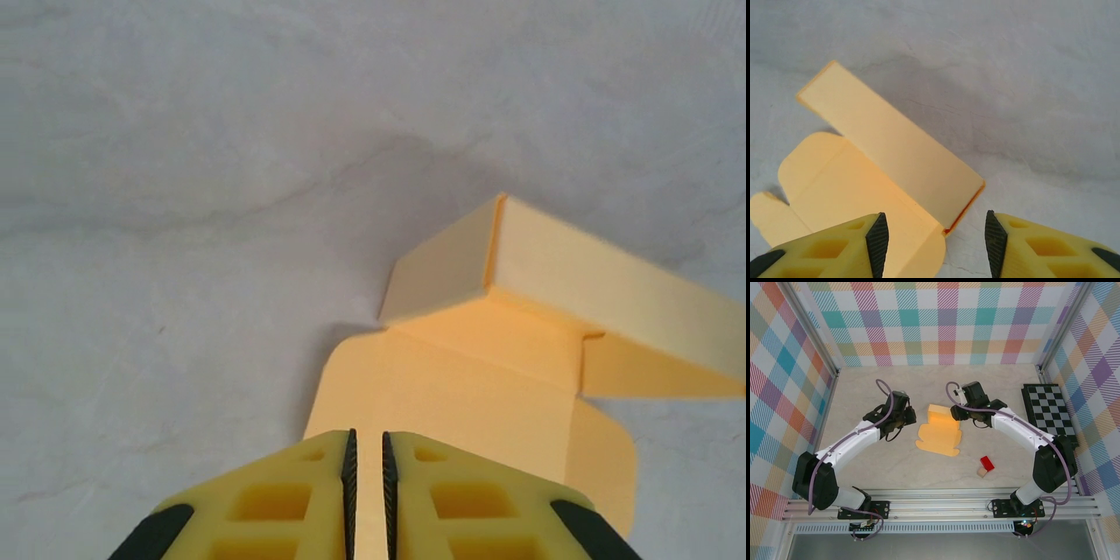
How much is the distance from point (222, 274) to the paper box at (466, 373)?
a. 15 centimetres b. 7 centimetres
a
How much farther than point (323, 40) is point (598, 26) from the camera?
a. 2 centimetres b. 10 centimetres c. 6 centimetres d. 3 centimetres
b
Between point (291, 90) and point (54, 408), what's the distance?
a. 21 centimetres b. 45 centimetres c. 9 centimetres d. 4 centimetres
a
Depth estimate for point (291, 90), please.
a. 27 centimetres b. 13 centimetres
a
How far are point (729, 176) and point (323, 40) from each other?
a. 70 centimetres b. 38 centimetres
b
Is it more than 40 centimetres from the camera to the paper box at (466, 373)?
a. No b. Yes
a
what depth is point (222, 274) at
a. 24 centimetres b. 5 centimetres c. 3 centimetres d. 11 centimetres
a
